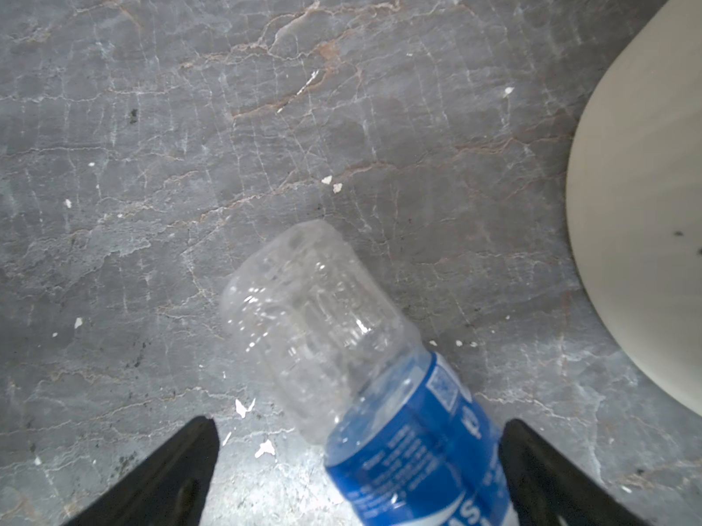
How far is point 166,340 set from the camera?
17.4 cm

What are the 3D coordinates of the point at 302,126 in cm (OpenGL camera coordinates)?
(-2.8, 7.5, -17.3)

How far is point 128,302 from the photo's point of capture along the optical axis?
179mm

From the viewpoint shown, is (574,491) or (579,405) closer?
(574,491)

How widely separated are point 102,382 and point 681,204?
10.85 inches

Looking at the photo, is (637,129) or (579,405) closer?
(637,129)

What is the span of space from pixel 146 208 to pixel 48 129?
0.086 metres

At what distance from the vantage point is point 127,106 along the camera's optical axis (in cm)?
18.8

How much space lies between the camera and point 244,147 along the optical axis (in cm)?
17.7

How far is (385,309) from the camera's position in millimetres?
160

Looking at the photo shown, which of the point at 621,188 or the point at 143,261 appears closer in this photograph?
the point at 621,188

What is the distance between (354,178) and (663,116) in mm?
125

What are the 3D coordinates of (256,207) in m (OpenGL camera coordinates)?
(-0.055, 0.030, -0.173)

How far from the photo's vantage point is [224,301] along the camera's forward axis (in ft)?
0.563

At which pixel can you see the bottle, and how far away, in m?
[320,319], 0.165 m

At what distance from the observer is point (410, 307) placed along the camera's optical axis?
159mm

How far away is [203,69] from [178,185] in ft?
0.225

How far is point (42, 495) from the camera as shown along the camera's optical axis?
177 mm
